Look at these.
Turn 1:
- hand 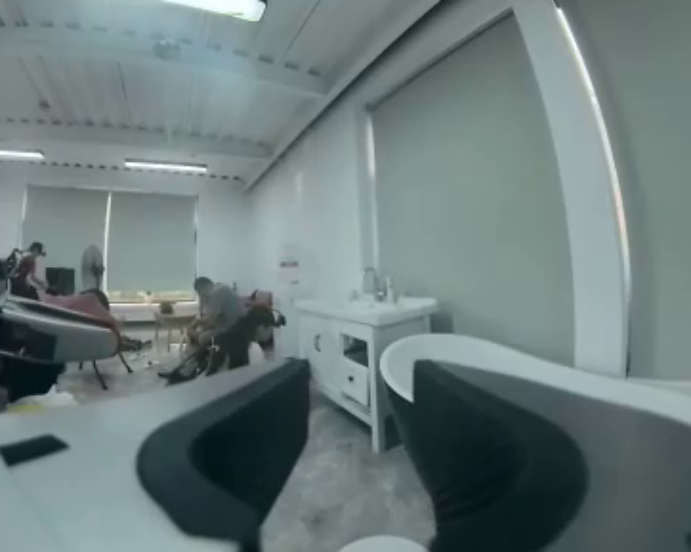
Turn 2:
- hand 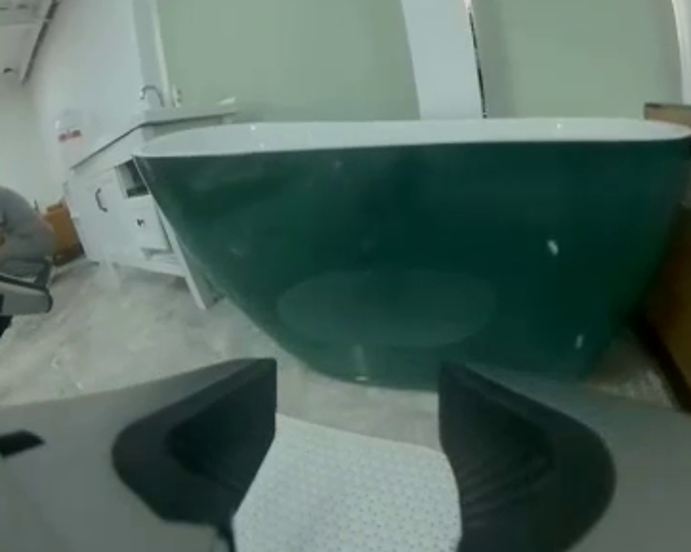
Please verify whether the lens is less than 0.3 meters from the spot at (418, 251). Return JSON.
{"result": false}
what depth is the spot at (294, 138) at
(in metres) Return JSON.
{"result_m": 0.98}
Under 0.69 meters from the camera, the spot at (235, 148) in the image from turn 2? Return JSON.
{"result": false}
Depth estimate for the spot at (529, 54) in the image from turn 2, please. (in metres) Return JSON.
{"result_m": 0.71}
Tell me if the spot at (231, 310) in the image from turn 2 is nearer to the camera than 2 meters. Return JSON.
{"result": true}
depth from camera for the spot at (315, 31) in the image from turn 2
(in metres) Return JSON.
{"result_m": 0.94}
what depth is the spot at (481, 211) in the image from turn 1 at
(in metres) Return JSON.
{"result_m": 1.58}
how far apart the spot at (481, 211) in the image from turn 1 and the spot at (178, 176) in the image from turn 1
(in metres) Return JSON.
{"result_m": 4.96}
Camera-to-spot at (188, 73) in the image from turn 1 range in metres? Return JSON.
{"result_m": 2.19}
